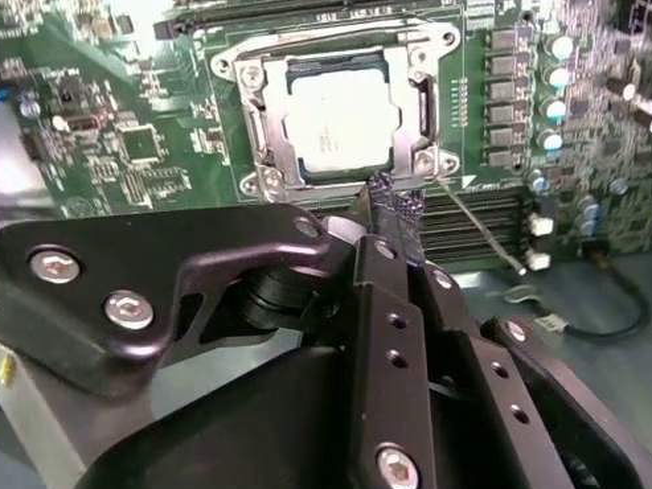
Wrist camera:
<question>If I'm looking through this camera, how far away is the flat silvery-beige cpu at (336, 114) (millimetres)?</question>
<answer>222</answer>
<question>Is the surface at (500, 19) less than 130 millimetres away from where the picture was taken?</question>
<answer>no</answer>
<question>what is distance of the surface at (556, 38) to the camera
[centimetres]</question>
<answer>20.7</answer>
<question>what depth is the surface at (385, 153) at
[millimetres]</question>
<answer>232</answer>
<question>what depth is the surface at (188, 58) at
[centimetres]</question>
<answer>22.0</answer>
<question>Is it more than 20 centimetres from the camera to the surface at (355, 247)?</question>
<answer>no</answer>
